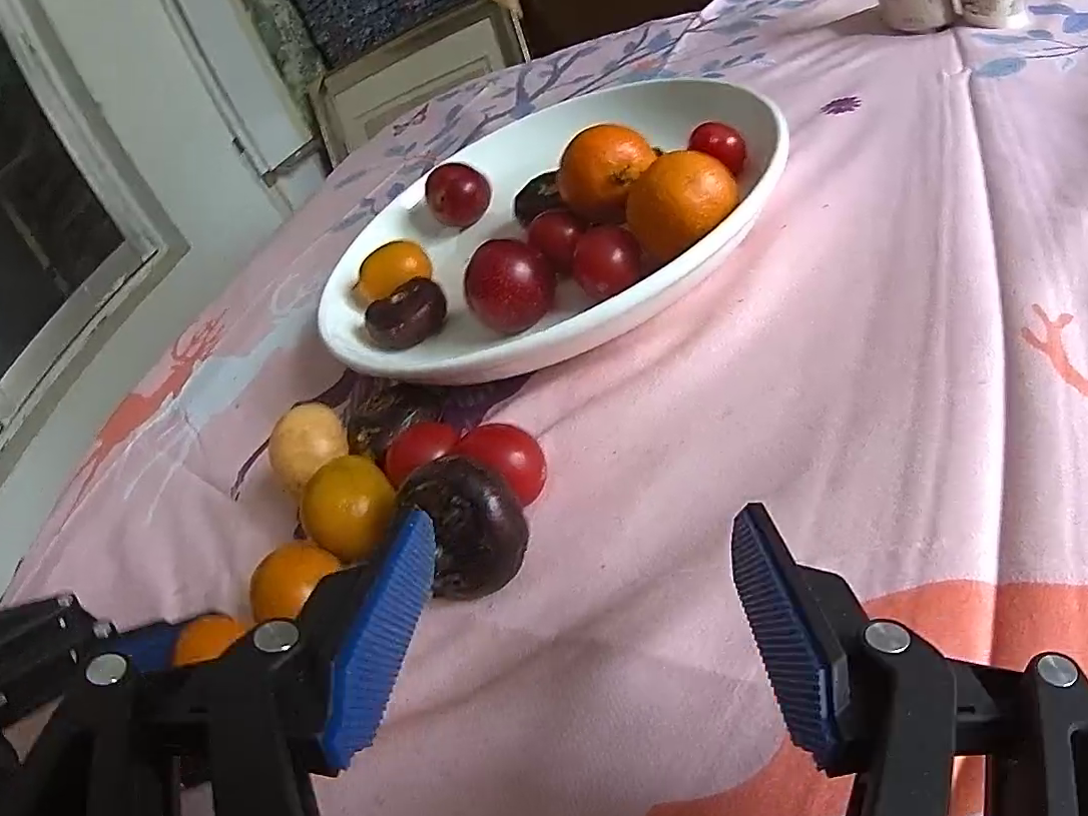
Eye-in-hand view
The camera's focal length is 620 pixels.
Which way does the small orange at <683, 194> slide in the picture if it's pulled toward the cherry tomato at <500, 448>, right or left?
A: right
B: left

B

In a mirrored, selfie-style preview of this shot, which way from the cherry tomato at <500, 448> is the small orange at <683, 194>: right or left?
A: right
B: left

B

